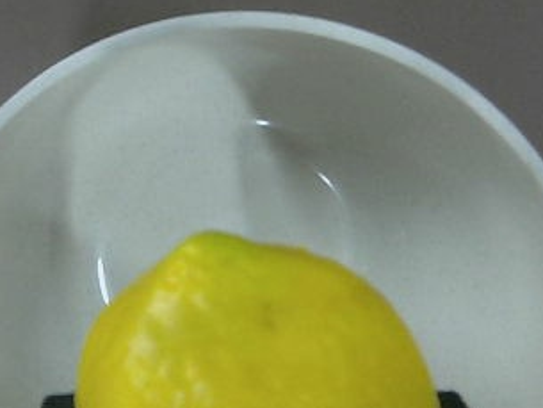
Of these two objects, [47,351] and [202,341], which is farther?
[47,351]

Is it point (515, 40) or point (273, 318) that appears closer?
point (273, 318)

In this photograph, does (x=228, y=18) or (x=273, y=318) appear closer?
(x=273, y=318)

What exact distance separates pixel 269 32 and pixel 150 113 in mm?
70

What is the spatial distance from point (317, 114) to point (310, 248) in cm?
4.1

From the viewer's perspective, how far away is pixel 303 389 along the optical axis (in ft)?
0.436

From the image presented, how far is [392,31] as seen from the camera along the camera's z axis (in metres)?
0.237

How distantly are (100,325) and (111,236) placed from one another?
0.101m

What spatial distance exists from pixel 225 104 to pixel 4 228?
72mm

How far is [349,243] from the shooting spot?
25.6cm

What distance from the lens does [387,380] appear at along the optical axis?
0.456ft

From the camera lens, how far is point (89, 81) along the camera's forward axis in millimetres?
187

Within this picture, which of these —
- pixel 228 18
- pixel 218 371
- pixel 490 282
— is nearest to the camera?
pixel 218 371

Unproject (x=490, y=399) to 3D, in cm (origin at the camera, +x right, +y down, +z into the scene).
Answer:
(5.4, 4.9, 21.9)

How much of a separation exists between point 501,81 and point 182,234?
10.2 cm

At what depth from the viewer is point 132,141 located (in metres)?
0.233

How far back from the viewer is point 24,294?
8.77 inches

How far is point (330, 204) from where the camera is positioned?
0.828 ft

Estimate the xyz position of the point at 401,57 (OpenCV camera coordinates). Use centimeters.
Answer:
(2.6, -2.9, 16.5)

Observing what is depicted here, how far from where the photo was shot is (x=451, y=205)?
0.763ft

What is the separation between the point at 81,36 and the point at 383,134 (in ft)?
0.305

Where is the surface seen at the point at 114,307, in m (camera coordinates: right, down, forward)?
(-0.028, 0.018, 0.147)

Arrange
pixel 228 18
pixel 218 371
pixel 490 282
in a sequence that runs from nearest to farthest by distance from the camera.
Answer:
pixel 218 371
pixel 228 18
pixel 490 282
